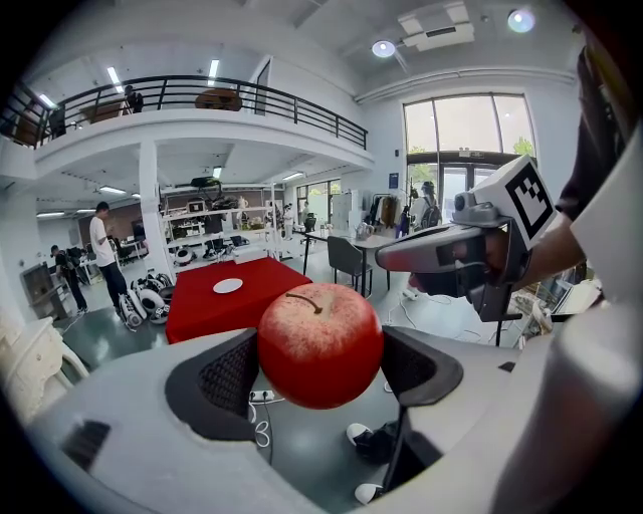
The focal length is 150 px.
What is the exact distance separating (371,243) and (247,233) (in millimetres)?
2119

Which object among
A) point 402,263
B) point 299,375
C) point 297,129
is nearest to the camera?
point 299,375

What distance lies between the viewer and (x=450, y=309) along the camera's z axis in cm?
149.5

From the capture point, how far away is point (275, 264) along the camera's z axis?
40.85 inches

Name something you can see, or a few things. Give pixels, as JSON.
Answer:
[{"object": "apple", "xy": [319, 345]}]

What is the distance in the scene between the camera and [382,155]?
158.61 inches

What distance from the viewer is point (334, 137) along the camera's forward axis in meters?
3.116

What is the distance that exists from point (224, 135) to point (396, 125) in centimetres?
454.7

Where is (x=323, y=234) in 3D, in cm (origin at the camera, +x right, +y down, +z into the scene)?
(1.8, -29.0, 214.9)

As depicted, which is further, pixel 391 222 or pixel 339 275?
pixel 391 222

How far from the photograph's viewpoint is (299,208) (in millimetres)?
6137

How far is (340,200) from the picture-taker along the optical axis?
514.1 centimetres

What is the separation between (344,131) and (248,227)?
3.696 meters

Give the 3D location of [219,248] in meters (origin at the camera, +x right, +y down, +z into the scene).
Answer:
(-1.815, -0.110, 2.401)

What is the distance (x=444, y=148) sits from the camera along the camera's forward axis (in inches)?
114.89

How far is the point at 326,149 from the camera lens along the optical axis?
3.128 m

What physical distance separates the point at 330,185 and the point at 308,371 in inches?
252.75

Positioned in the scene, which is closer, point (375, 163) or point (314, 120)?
point (314, 120)
